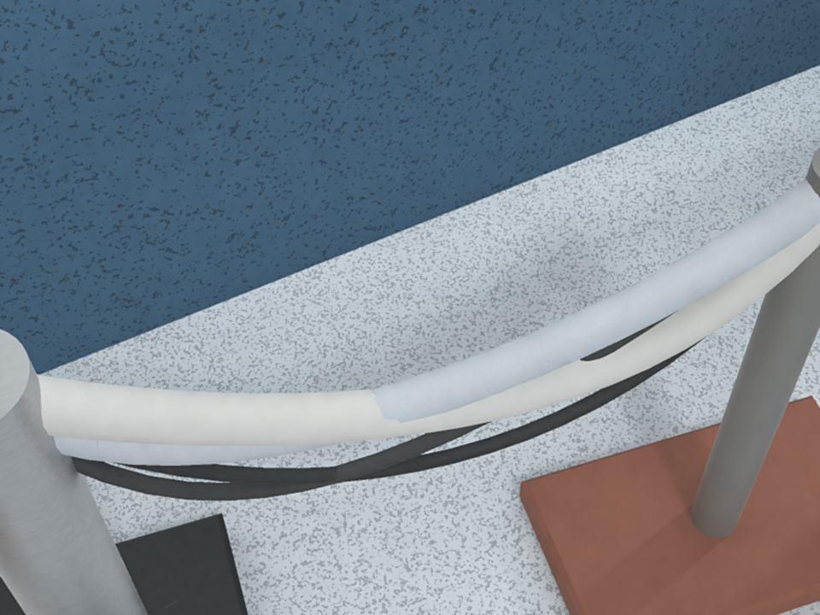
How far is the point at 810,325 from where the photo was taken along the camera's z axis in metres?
0.337

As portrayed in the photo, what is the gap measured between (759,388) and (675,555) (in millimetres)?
96

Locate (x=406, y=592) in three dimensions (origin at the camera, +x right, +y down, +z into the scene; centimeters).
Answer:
(-0.1, 10.5, 44.4)

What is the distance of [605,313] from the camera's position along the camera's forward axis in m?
0.314

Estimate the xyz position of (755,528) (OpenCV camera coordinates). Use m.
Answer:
(0.126, 0.080, 0.440)

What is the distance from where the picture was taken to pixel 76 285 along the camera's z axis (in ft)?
2.342

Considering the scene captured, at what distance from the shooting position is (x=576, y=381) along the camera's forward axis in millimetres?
327

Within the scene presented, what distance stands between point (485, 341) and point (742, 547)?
0.451 ft

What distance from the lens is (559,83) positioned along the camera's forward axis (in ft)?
2.585

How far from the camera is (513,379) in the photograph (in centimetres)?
31.6

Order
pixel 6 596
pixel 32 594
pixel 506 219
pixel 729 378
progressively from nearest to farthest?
pixel 32 594 → pixel 6 596 → pixel 729 378 → pixel 506 219

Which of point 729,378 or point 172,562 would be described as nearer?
point 172,562

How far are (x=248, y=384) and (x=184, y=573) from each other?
9.4 centimetres

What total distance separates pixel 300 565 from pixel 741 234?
222 mm

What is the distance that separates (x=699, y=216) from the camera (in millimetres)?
553

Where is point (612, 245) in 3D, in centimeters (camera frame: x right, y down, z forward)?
(9.1, -2.8, 54.4)

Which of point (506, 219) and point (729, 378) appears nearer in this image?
point (729, 378)

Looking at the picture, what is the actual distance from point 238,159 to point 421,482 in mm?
296

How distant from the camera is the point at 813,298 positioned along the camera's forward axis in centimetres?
32.7

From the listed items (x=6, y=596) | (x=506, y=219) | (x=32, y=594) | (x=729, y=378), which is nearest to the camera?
(x=32, y=594)

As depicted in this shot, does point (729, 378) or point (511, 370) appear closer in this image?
point (511, 370)

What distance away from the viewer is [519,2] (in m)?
0.717

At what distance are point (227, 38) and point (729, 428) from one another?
36.4 centimetres
